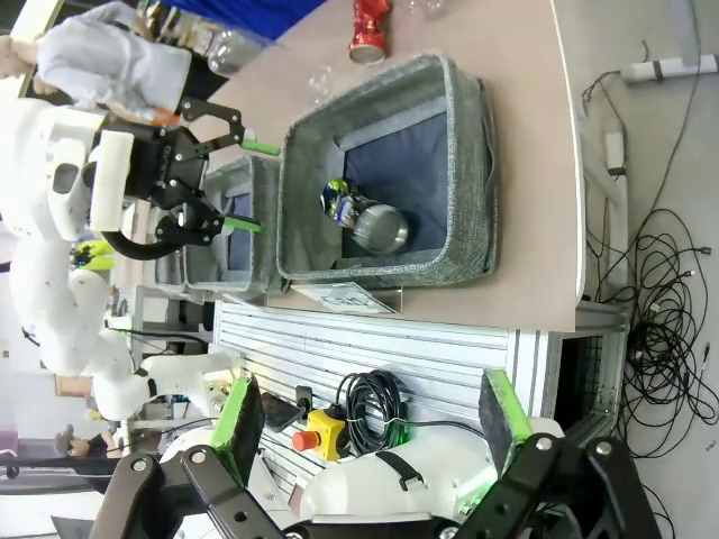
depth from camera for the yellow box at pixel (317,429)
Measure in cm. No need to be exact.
72
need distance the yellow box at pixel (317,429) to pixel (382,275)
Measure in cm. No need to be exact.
43
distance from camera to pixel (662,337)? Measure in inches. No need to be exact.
36
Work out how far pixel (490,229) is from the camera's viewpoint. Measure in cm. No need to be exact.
39
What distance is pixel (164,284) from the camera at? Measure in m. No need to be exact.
1.02
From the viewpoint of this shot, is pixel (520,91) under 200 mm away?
No
